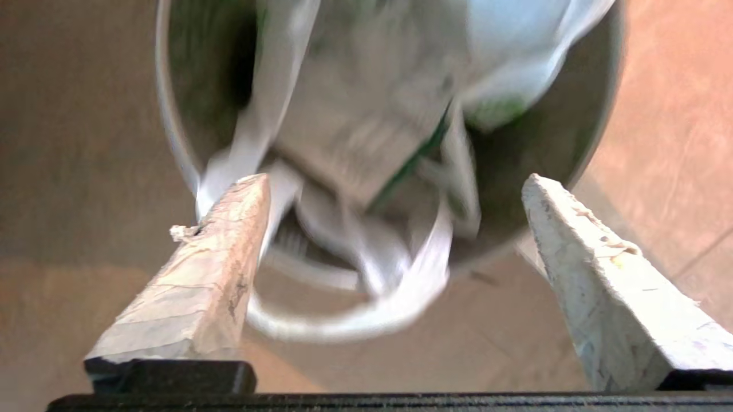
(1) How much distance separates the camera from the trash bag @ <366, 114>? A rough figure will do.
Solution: The depth of the trash bag @ <366, 114> is 11 in.
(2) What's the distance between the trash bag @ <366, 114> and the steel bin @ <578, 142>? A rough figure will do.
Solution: Between the trash bag @ <366, 114> and the steel bin @ <578, 142>, the distance is 6 in.
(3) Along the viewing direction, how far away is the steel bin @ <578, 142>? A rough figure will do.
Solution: The steel bin @ <578, 142> is at a depth of 8 in.
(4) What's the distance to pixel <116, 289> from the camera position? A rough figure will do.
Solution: Seen from the camera, pixel <116, 289> lies at a depth of 20 in.
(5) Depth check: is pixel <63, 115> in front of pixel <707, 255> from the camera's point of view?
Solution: yes
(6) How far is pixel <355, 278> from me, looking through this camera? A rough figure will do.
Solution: The scene depth at pixel <355, 278> is 8 in.
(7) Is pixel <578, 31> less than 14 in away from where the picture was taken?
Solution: yes
